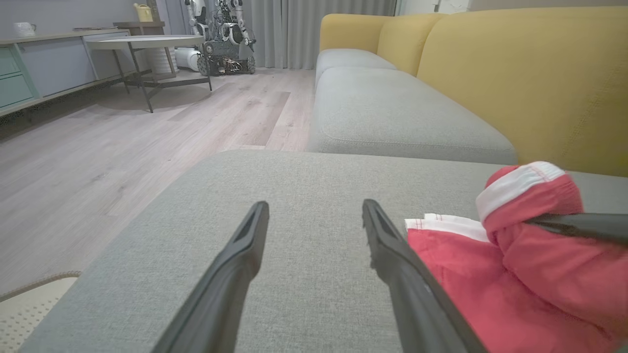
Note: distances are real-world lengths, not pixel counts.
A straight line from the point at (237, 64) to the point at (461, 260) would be 328.9 centimetres long.
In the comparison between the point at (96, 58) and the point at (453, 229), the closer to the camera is the point at (453, 229).
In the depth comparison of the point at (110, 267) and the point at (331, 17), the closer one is the point at (110, 267).
